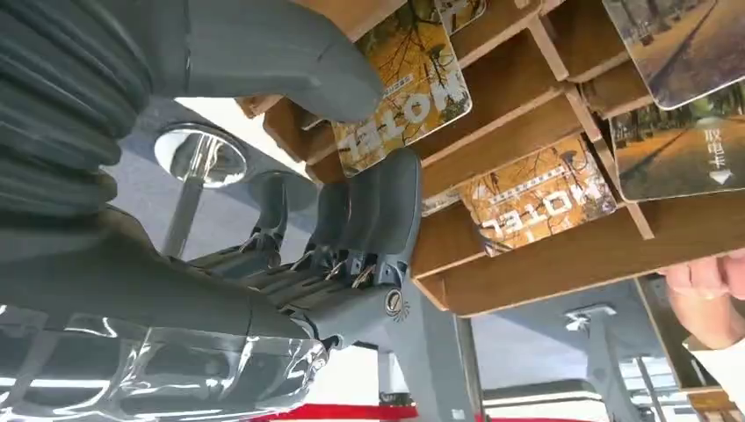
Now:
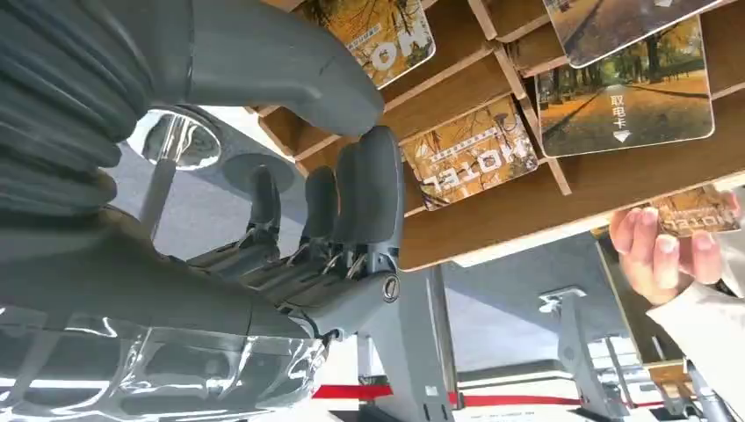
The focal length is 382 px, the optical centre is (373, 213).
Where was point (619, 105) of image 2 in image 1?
[716, 141]
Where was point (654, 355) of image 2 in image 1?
[694, 380]
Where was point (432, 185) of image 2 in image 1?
[492, 229]
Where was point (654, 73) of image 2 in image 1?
out of view
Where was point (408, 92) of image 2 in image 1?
[471, 133]
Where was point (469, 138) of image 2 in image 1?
[533, 178]
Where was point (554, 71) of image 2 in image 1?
[635, 109]
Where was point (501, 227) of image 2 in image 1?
[565, 271]
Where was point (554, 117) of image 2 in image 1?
[634, 156]
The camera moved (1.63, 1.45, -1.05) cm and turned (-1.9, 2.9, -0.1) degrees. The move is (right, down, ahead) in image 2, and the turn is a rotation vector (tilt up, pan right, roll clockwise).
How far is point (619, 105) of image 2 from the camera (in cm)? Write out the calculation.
Same point in image 1: (716, 141)
Lens distortion: small
Without the rotation = (716, 141) rotated by (1.9, -2.9, 0.1) degrees = (685, 132)
Parallax in x = 685 - 619 = 66 px
Pixels from centre = 685 - 373 = 312 px
Depth = (focal length * move right - pixels from centre * move ahead) / parallax = (382 * 1.63 - 312 * (-1.05)) / 66 = (622.66 - (-327.6)) / 66 = 950.26 / 66 = 14.4 cm
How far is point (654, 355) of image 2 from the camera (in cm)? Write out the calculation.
Same point in image 1: (694, 380)
Lens distortion: small
Without the rotation = (694, 380) rotated by (1.9, -2.9, 0.1) degrees = (658, 359)
Parallax in x = 658 - 654 = 4 px, too small to triangulate
Depth by eye: about 196.2 cm
